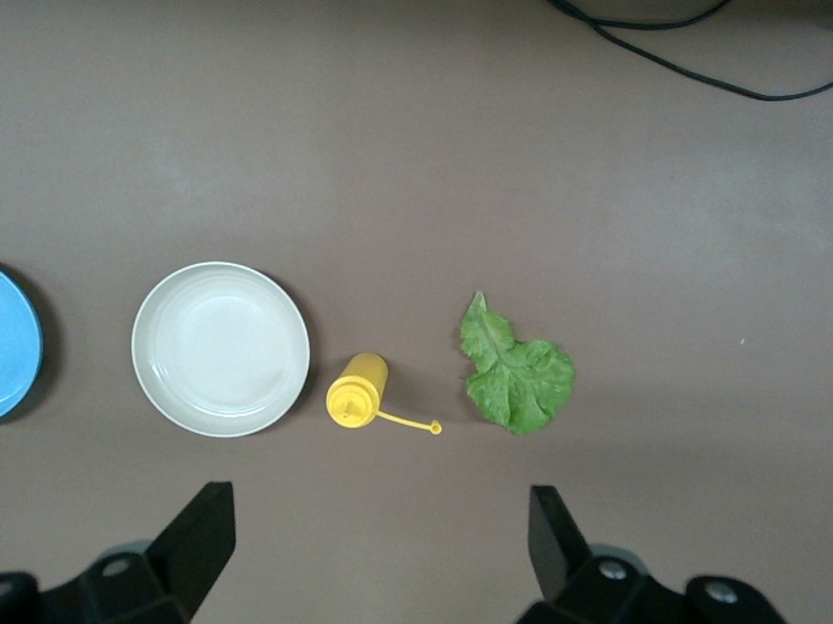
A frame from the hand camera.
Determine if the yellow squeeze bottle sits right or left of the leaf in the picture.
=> left
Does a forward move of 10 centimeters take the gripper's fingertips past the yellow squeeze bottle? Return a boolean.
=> False
